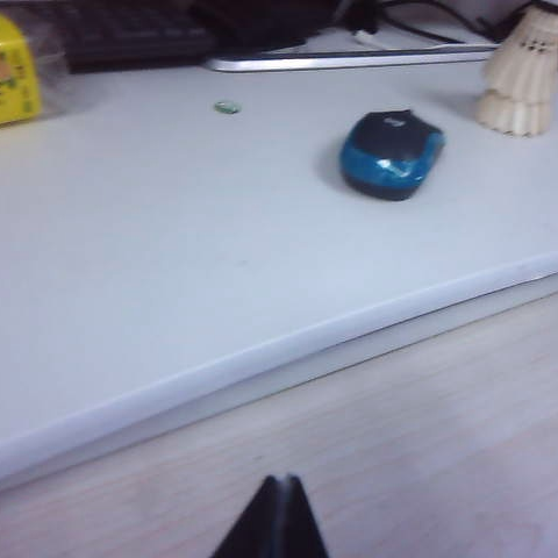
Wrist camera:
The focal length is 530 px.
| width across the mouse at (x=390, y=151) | 52 mm |
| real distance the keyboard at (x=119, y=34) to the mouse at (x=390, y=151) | 250 mm |
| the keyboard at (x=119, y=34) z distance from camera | 407 mm |
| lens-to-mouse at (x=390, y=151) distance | 305 mm |
